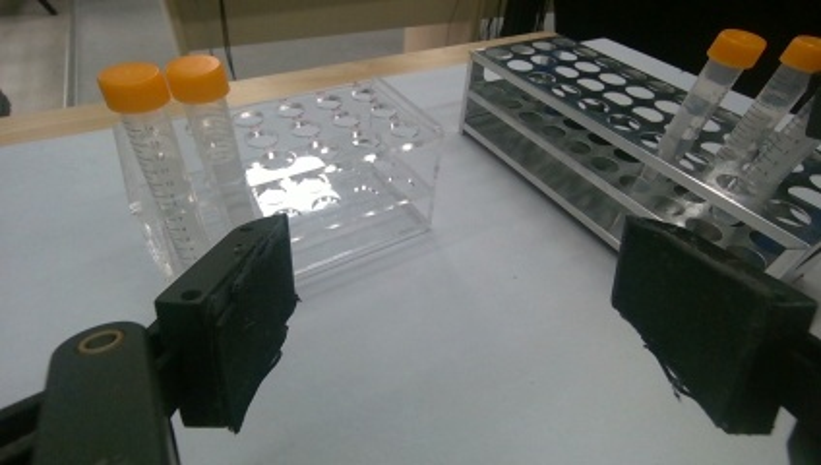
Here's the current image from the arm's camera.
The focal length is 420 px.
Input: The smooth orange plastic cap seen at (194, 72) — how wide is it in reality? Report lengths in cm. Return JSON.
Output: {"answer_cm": 2.0}
